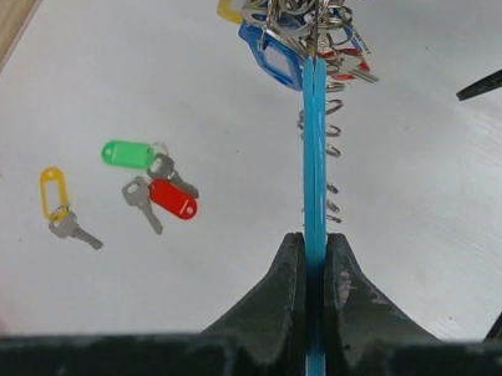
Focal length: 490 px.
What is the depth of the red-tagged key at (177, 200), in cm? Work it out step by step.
Actual span ≈ 4.7 cm
Opposite edges: (150, 185), (196, 212)
Apparent span = √((196 − 150)² + (212 − 185)²) = 53 px
Depth = focal length × actual span / apparent span = 490 × 4.7 / 53 = 43.5 cm
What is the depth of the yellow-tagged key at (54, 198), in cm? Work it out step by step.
Actual span ≈ 4.9 cm
Opposite edges: (51, 167), (57, 221)
Apparent span = √((57 − 51)² + (221 − 167)²) = 54 px
Depth = focal length × actual span / apparent span = 490 × 4.9 / 54 = 44.5 cm
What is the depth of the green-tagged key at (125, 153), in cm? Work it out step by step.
Actual span ≈ 4.7 cm
Opposite edges: (102, 151), (153, 157)
Apparent span = √((153 − 102)² + (157 − 151)²) = 51 px
Depth = focal length × actual span / apparent span = 490 × 4.7 / 51 = 45.2 cm
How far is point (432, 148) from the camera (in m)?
0.413
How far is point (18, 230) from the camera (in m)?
0.438
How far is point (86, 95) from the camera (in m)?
0.433
